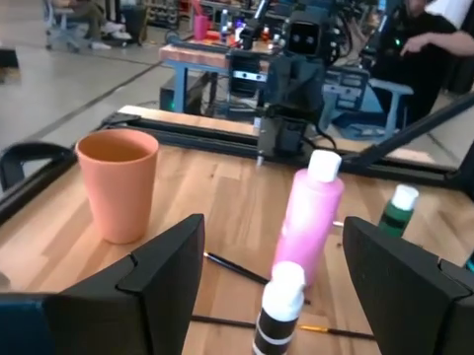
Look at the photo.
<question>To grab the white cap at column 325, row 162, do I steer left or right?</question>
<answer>Right.</answer>
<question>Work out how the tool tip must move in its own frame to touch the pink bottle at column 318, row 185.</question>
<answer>57 millimeters to the right / 53 millimeters down / 185 millimeters forward.</answer>
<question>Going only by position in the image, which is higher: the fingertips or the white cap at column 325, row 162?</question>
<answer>The white cap at column 325, row 162.</answer>
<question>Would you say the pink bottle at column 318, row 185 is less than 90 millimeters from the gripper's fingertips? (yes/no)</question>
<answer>No.</answer>
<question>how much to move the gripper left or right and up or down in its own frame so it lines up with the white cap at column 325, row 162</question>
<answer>62 millimeters to the right / 31 millimeters down.</answer>
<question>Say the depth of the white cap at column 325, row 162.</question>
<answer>299 millimeters.</answer>
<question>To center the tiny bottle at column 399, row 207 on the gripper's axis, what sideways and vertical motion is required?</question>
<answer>181 millimeters to the right / 114 millimeters down.</answer>
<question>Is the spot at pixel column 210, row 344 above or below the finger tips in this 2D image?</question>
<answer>Below.</answer>
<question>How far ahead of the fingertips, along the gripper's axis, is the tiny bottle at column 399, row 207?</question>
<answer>270 millimeters.</answer>
